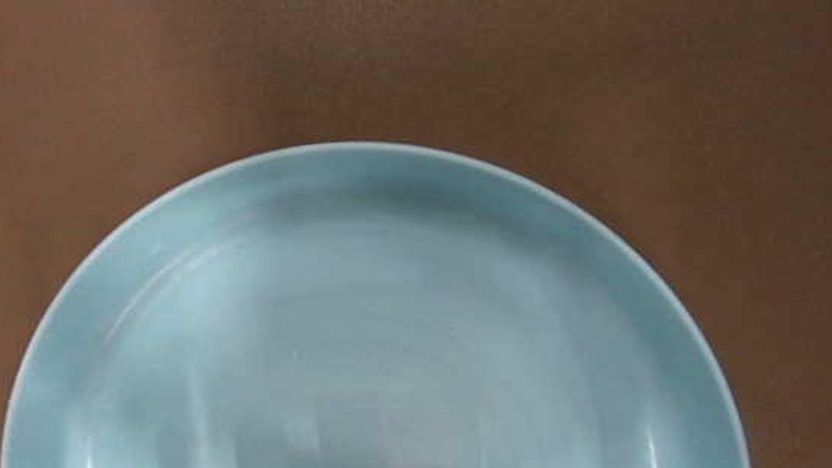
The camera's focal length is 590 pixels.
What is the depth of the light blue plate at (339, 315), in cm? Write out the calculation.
True size: about 17.5 cm
Opposite edges: (9, 411), (734, 411)
Apparent size = 734 - 9 = 725 px
Depth = focal length * true size / apparent size = 590 * 17.5 / 725 = 14.2 cm
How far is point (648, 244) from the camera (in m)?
0.149
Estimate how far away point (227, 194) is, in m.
0.141
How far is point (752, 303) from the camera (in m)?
0.148
